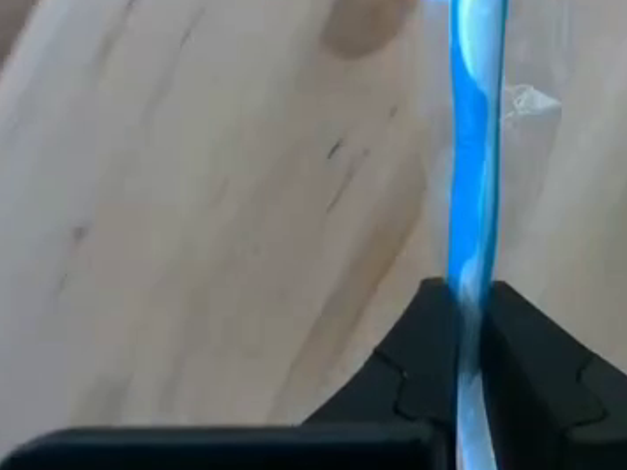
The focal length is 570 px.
- What is the depth value of the spot at (392, 366) in millimeters?
- About 71 millimetres
- Checking: how far is the blue toothbrush at (472, 158) from my camera right now in millimeters?
- About 92 millimetres
- What depth would a depth sensor at the camera report for the spot at (394, 253) in millimeters?
- About 136 millimetres
